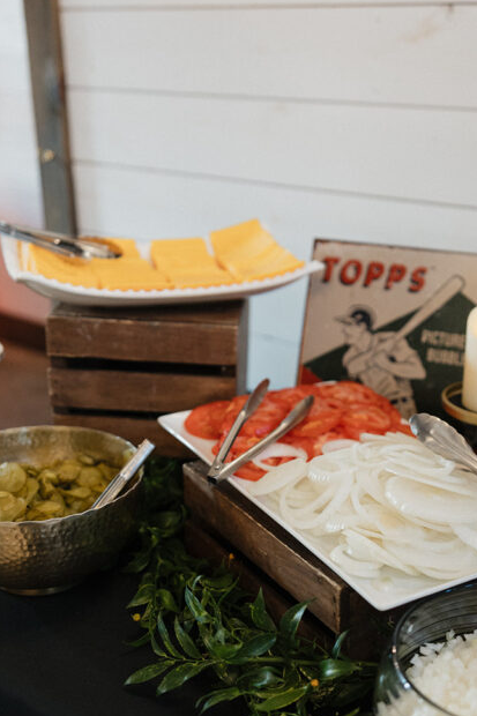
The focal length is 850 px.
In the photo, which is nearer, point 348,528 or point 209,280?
point 348,528

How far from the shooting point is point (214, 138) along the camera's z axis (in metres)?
1.67

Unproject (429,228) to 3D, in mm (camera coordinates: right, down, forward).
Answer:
(322, -219, 1427)

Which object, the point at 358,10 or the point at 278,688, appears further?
the point at 358,10

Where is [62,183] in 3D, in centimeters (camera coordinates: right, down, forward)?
(-39, -38, 194)

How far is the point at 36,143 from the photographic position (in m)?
1.95

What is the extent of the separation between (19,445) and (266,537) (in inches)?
13.1

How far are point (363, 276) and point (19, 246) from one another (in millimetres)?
482

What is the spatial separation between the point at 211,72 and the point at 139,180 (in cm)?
30

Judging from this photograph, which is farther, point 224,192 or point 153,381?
point 224,192

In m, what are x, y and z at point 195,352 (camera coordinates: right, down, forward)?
(-0.05, -0.01, 1.10)

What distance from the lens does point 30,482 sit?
0.87 m

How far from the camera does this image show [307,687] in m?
0.65

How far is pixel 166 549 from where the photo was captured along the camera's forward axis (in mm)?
898

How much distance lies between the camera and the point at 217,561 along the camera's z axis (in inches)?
34.1

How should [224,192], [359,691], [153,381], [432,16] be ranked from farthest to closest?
[224,192] > [432,16] > [153,381] > [359,691]

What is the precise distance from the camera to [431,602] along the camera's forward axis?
607 millimetres

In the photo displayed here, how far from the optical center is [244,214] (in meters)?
1.67

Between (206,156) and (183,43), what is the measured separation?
21 centimetres

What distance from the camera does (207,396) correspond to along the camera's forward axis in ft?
3.66

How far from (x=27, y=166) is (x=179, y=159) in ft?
1.59

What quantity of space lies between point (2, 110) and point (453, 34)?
1134 millimetres

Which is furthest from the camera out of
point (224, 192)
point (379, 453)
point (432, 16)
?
point (224, 192)
